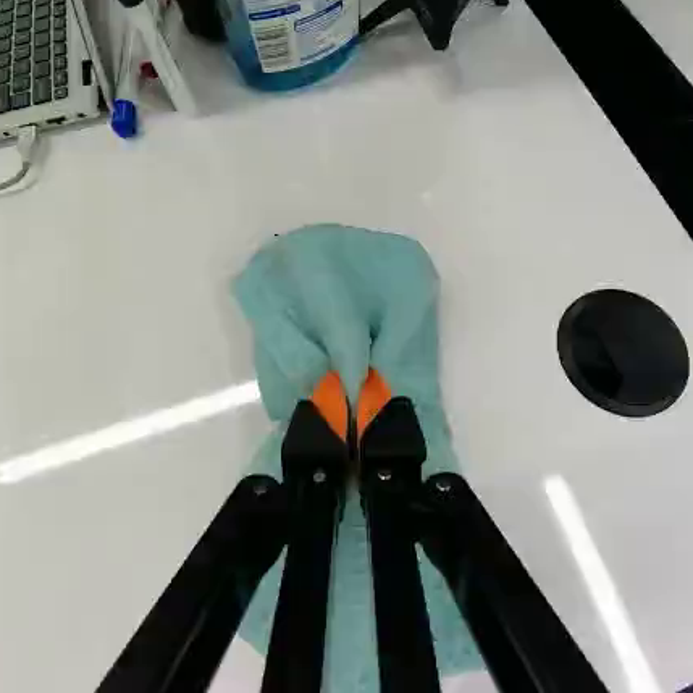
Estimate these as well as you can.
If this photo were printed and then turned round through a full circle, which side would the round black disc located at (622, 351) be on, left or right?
right
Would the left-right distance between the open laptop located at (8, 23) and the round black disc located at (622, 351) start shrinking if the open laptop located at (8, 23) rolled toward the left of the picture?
no
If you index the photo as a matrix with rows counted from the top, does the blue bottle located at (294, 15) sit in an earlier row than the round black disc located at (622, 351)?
yes
